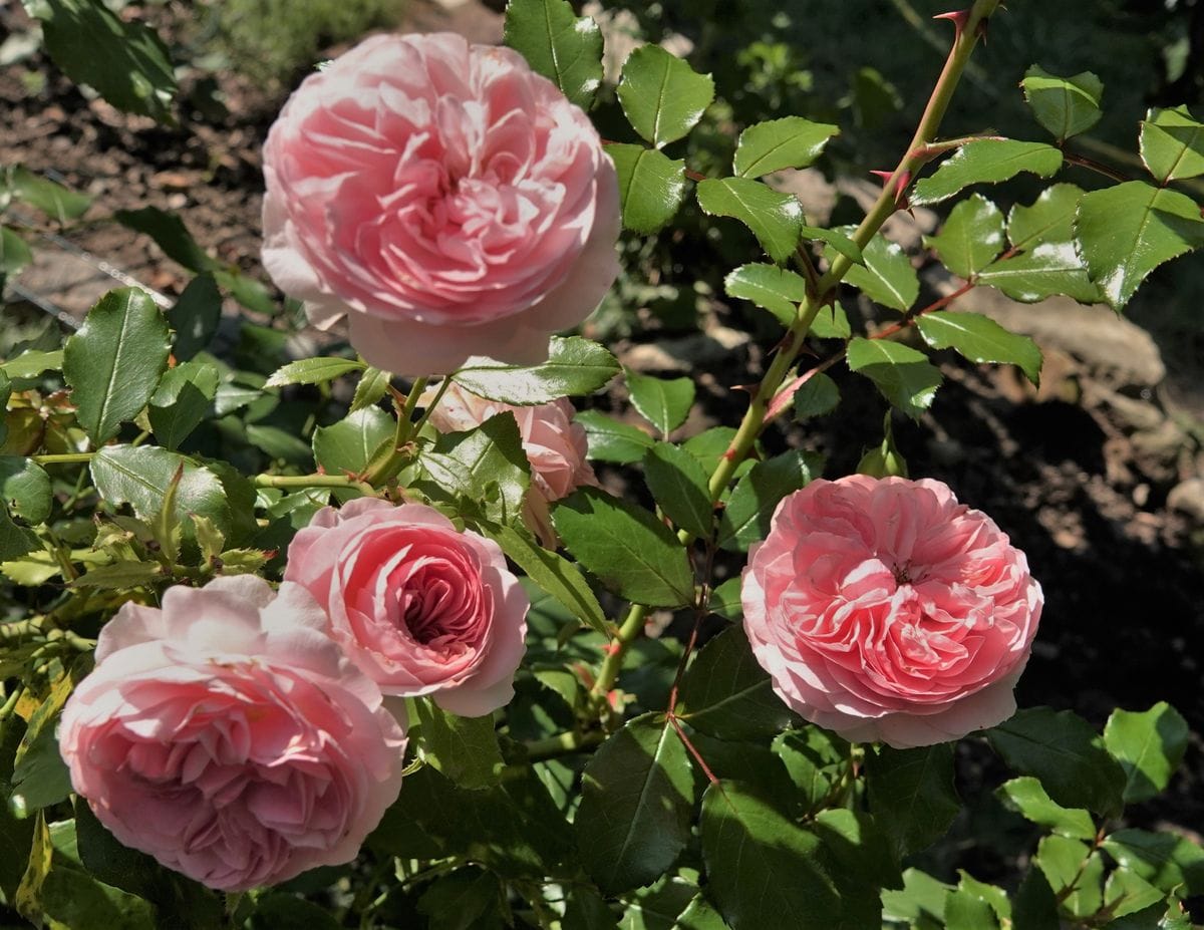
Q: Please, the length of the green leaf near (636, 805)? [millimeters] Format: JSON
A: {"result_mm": 52}
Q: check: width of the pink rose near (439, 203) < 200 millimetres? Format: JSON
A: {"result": true}
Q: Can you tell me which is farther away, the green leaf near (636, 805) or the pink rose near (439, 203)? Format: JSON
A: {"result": "green leaf"}
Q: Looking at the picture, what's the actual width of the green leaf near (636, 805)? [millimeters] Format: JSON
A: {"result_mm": 31}
